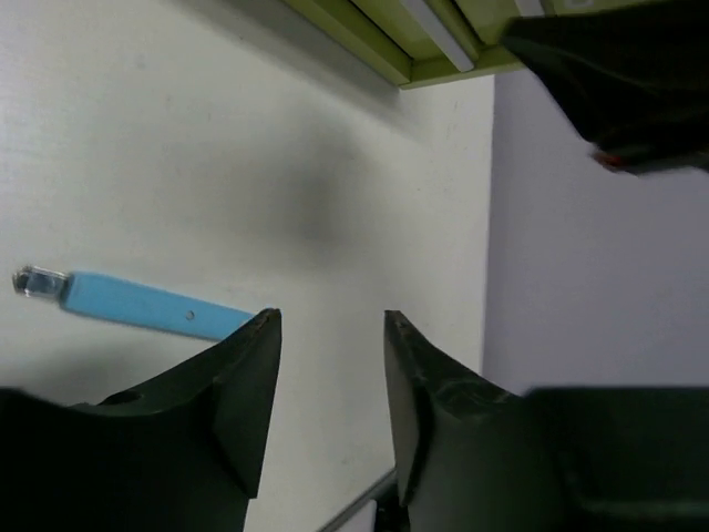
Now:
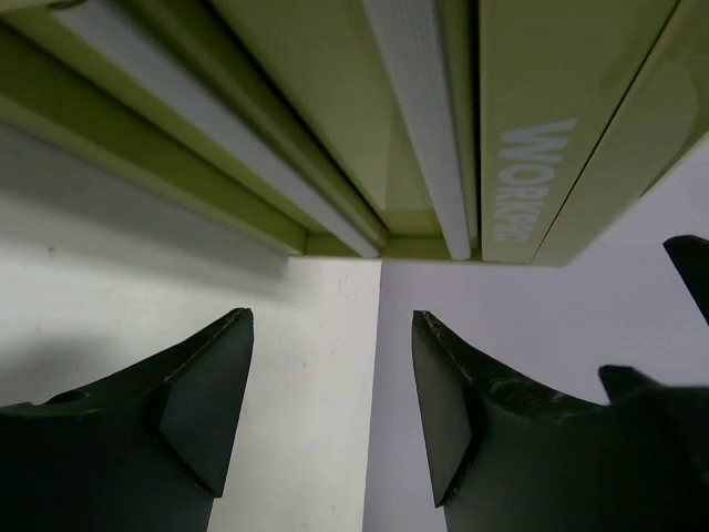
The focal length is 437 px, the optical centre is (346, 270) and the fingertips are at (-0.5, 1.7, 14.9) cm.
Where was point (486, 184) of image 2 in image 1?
out of view
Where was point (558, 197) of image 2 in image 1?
out of view
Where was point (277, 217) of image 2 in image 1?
[388, 45]
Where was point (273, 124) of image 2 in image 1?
out of view
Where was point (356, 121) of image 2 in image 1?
out of view
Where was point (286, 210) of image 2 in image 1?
[394, 37]
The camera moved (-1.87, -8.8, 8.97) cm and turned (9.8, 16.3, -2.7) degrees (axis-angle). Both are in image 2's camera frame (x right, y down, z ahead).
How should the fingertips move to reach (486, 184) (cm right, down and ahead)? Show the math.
Match in image 1: out of view, so can't triangulate
Depth by eye ~ 15.3 cm
Right of the camera = (x - centre x) * depth / focal length = (486 - 346) * 15.3 / 437 = 4.9 cm
Down from the camera = (y - centre y) * depth / focal length = (184 - 270) * 15.3 / 437 = -3.0 cm
From the fingertips = (right, down, depth) - fingertips = (4.9, -3.0, 15.3) - (-0.5, 1.7, 14.9) = (5.4, -4.7, 0.4) cm
Between the fingers? no
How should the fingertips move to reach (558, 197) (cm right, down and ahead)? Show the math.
Match in image 1: out of view, so can't triangulate
Depth by eye ~ 15.9 cm
Right of the camera = (x - centre x) * depth / focal length = (558 - 346) * 15.9 / 437 = 7.7 cm
Down from the camera = (y - centre y) * depth / focal length = (197 - 270) * 15.9 / 437 = -2.7 cm
From the fingertips = (right, down, depth) - fingertips = (7.7, -2.7, 15.9) - (-0.5, 1.7, 14.9) = (8.2, -4.4, 1.0) cm
Between the fingers? no
